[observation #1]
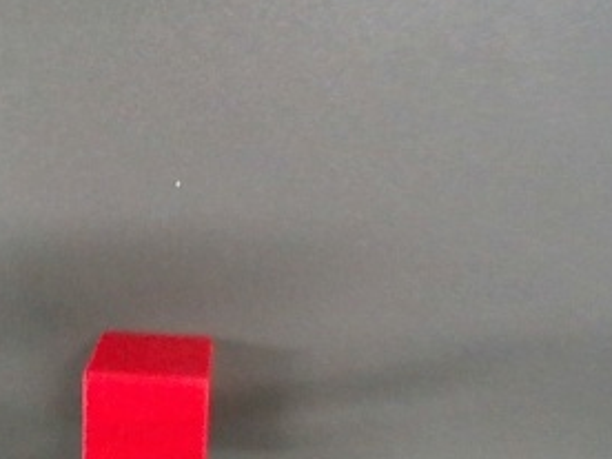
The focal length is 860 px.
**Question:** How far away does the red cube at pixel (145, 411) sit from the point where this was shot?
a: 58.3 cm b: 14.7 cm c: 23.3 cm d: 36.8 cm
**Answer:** c

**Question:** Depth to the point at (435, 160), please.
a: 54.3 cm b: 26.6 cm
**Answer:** b

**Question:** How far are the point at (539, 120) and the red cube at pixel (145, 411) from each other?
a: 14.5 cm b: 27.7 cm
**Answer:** a

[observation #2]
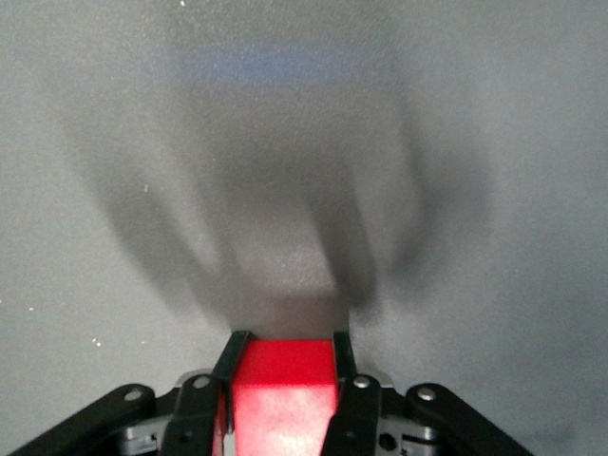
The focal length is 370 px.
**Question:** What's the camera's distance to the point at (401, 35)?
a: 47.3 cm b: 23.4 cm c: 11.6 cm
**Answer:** c

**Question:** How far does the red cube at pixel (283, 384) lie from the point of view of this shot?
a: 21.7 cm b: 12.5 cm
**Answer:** b

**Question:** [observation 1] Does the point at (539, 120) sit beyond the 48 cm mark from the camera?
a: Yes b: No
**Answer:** b

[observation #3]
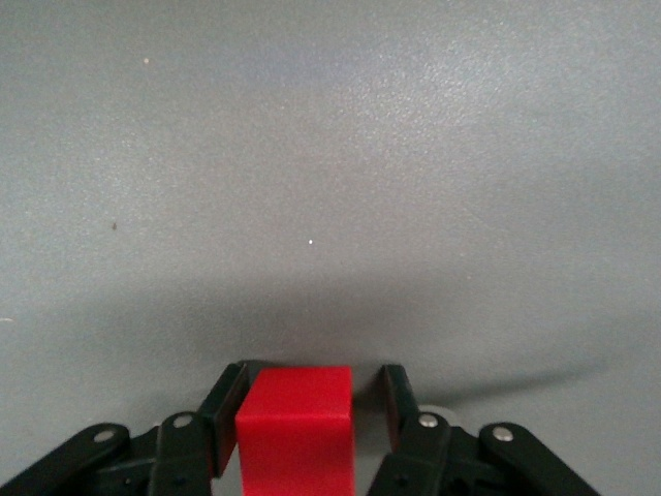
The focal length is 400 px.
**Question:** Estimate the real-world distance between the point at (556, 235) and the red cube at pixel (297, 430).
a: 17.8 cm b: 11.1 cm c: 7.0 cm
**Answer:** b

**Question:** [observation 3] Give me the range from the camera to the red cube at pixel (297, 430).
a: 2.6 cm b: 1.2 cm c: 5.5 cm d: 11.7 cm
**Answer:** d

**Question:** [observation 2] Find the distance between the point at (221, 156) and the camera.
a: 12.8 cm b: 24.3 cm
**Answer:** a

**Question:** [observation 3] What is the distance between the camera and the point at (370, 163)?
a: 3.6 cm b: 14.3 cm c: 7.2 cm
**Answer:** b

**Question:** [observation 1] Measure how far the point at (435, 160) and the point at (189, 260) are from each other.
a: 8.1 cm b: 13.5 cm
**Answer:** a

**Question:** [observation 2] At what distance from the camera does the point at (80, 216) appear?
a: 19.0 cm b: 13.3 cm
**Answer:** b

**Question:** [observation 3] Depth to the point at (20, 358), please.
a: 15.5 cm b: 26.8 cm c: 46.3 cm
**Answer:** a

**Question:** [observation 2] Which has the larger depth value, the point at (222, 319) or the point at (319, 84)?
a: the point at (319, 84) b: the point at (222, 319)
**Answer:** b

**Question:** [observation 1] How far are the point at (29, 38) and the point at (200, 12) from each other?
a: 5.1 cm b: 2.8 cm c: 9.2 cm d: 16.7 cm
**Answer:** a

